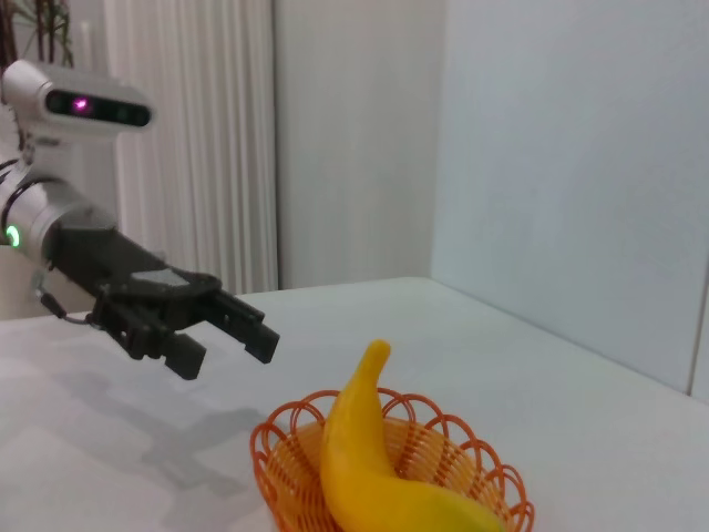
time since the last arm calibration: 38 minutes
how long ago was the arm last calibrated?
the arm was last calibrated 38 minutes ago.
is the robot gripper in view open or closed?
open
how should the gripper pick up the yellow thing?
grip it gently around the middle and lift it straight up.
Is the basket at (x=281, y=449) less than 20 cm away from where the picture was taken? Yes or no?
no
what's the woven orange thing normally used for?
holding fruit or snacks
